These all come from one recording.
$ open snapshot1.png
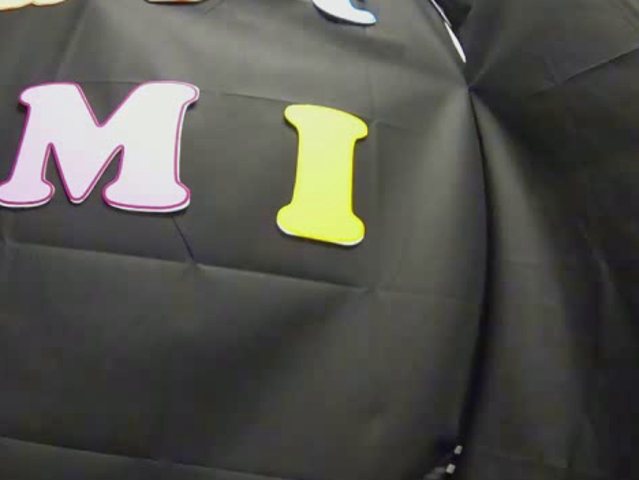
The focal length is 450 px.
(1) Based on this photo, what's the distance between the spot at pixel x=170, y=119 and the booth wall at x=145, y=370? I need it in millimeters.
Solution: Just about 548 mm.
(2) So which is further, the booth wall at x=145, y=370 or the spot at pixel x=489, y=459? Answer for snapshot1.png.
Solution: The spot at pixel x=489, y=459 is farther.
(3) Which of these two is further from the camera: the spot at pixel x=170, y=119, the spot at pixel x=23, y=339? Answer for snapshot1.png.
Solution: It would be the spot at pixel x=170, y=119.
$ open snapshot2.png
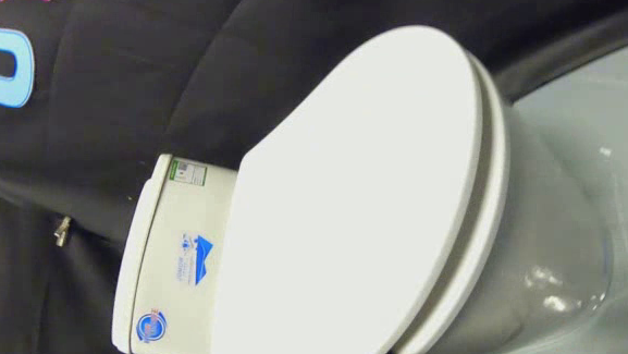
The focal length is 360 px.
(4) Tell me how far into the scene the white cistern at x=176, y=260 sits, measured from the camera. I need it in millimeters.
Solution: Its depth is about 534 mm.
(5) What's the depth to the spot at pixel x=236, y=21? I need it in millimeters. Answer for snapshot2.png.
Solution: About 575 mm.
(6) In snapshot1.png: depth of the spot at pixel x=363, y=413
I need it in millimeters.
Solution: I'd estimate 748 mm.
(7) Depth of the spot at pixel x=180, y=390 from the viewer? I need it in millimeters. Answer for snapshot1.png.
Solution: The camera is 657 mm from the spot at pixel x=180, y=390.
